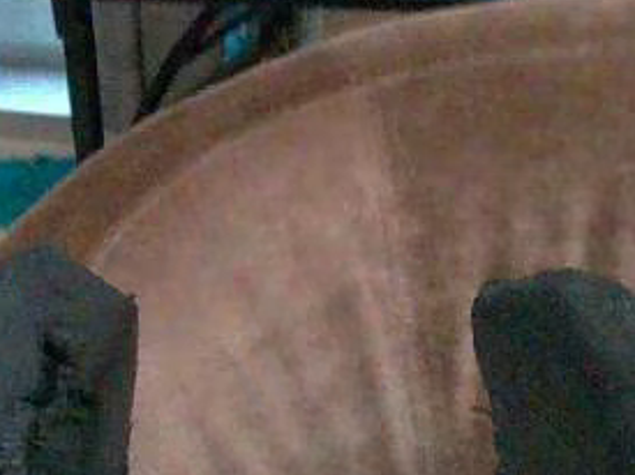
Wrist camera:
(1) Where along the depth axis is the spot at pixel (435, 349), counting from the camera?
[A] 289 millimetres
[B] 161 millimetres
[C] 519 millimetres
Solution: C
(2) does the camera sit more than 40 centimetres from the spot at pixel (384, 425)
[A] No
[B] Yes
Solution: B
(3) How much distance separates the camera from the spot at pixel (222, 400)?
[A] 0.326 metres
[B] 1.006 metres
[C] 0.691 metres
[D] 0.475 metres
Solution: D
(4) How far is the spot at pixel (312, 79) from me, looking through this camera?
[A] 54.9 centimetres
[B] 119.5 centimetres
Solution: A
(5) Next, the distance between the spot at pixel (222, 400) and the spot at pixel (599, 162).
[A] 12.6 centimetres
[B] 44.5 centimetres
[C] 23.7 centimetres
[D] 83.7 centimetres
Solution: C
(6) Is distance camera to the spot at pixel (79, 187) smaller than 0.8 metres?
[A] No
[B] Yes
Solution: B
